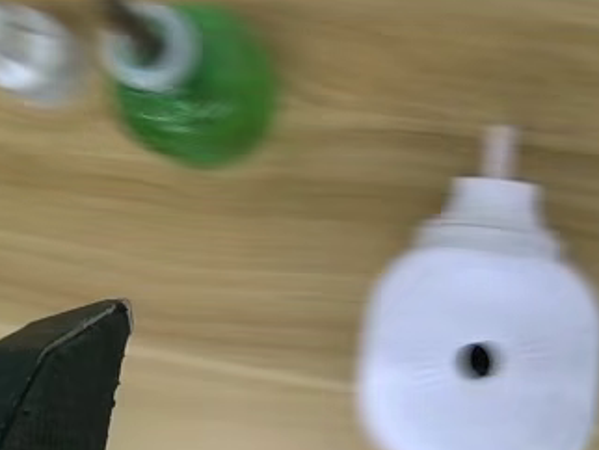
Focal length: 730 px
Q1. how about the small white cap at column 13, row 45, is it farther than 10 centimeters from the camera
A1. Yes.

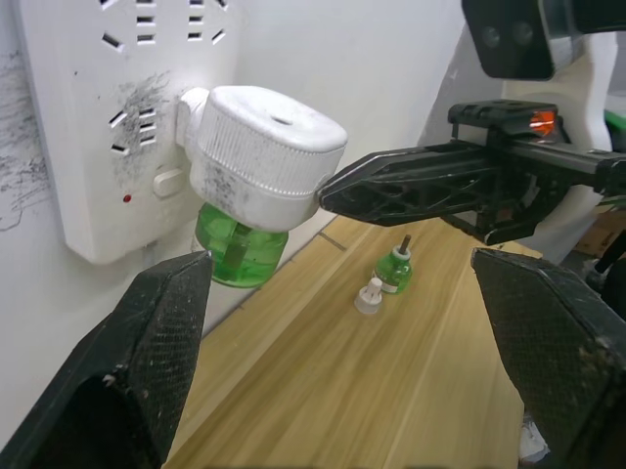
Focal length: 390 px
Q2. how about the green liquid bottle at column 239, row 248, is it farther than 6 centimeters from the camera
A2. Yes.

